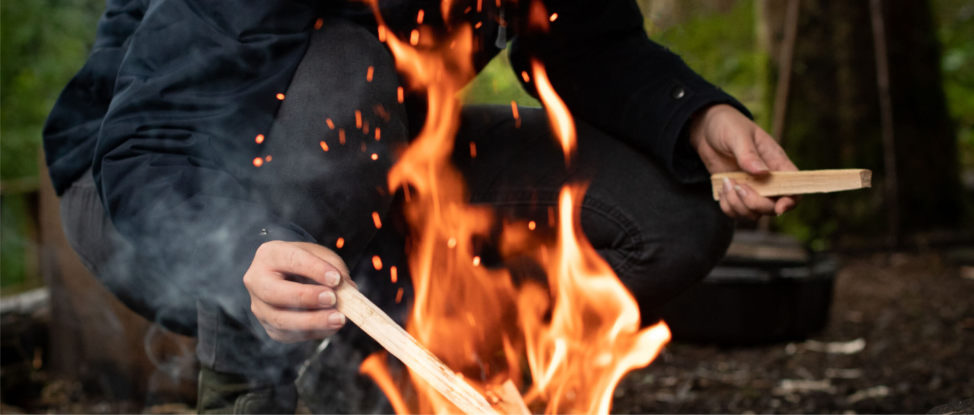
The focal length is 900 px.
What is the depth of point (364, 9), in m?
0.845
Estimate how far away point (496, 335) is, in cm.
99.0
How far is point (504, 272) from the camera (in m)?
0.979
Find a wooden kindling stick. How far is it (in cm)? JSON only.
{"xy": [798, 182], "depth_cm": 83.2}
